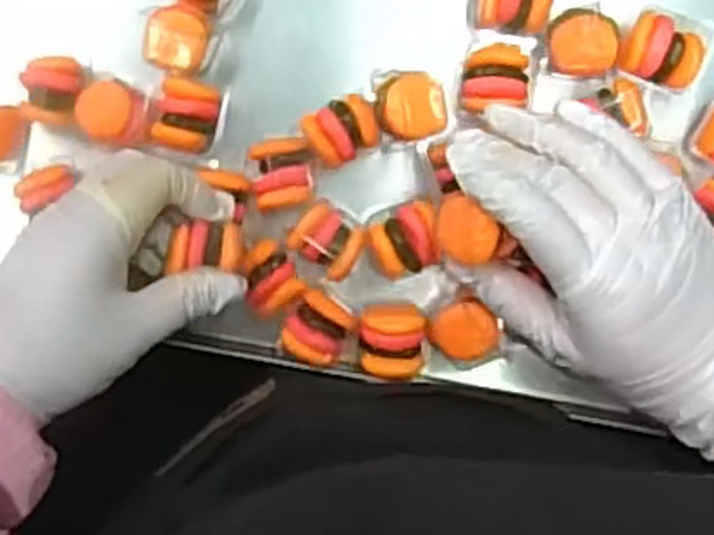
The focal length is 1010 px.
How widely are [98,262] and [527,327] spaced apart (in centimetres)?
17.9

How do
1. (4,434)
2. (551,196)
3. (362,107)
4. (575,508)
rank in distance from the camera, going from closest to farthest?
(575,508) < (4,434) < (551,196) < (362,107)

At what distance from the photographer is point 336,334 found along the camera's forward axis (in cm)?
47.0

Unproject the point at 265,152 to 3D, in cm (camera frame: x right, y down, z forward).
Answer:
(-4.2, -5.4, 45.7)

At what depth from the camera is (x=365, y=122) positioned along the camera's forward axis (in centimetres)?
45.7

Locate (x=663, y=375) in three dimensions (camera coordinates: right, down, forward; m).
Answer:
(0.120, 0.041, 0.421)

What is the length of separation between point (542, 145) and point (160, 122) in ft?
0.564

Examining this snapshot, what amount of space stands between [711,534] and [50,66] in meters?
0.334

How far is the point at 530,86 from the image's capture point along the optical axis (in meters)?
0.465

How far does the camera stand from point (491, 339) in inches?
18.26

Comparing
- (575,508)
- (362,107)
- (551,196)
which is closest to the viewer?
(575,508)

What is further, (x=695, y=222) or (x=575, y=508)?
(x=695, y=222)

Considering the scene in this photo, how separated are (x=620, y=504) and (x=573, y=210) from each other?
0.154 m

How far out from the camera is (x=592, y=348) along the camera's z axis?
41.9cm

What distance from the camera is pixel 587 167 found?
40.9cm

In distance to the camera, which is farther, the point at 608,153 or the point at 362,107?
the point at 362,107

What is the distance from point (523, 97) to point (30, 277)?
0.236 meters

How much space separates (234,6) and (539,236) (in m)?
0.183

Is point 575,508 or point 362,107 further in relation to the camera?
point 362,107

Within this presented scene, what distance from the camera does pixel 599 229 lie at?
0.404m

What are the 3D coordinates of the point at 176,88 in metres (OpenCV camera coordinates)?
(-0.084, -0.084, 0.456)

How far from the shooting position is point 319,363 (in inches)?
18.24

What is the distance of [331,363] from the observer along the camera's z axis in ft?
1.522
